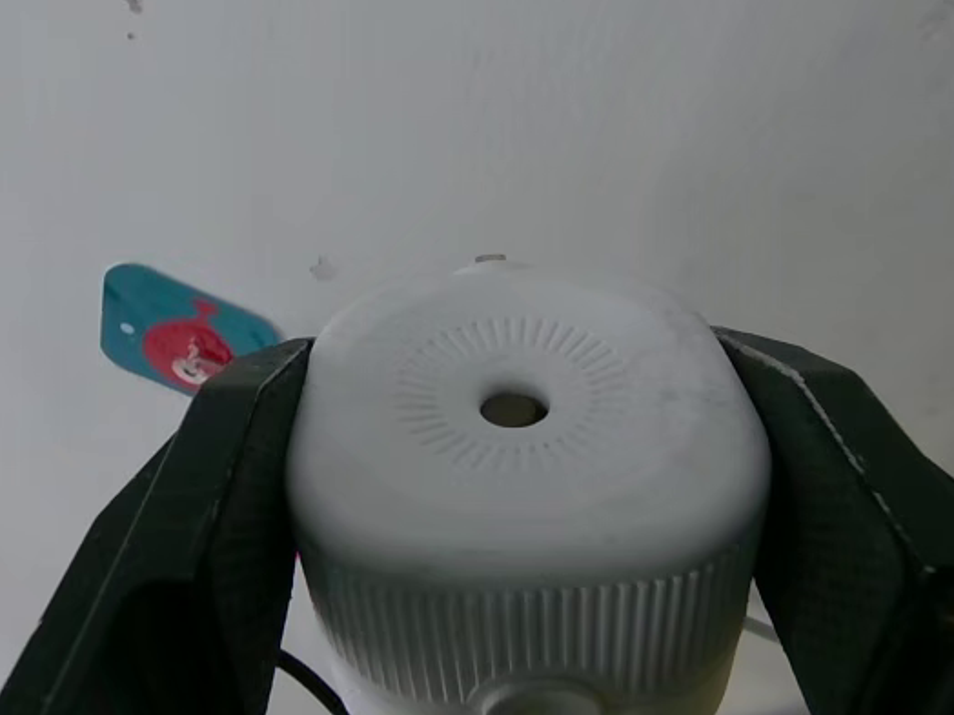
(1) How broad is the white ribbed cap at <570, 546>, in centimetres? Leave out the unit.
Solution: 4.9
